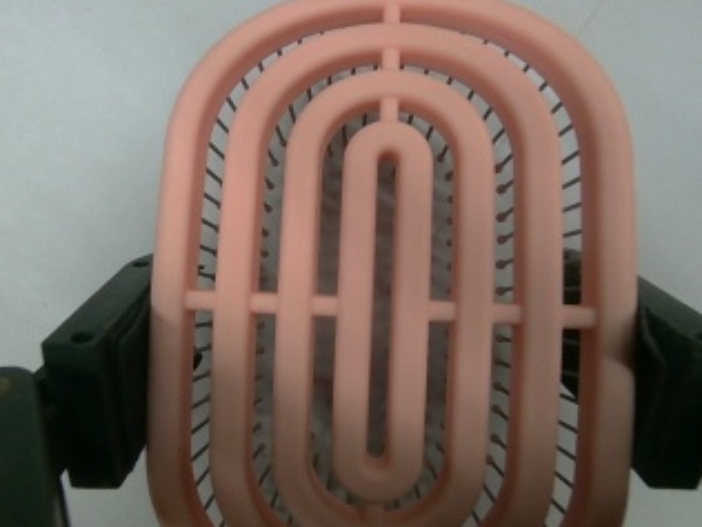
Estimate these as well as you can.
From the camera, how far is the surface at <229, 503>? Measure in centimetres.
I'd estimate 6.8 cm.
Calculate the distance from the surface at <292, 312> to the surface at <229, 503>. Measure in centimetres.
Estimated: 2.9 cm.
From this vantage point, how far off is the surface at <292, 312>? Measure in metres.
It's roughly 0.070 m from the lens.
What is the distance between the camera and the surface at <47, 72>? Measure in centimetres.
About 11.2 cm.
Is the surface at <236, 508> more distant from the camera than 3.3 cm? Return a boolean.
True
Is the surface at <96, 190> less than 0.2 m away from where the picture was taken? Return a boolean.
True
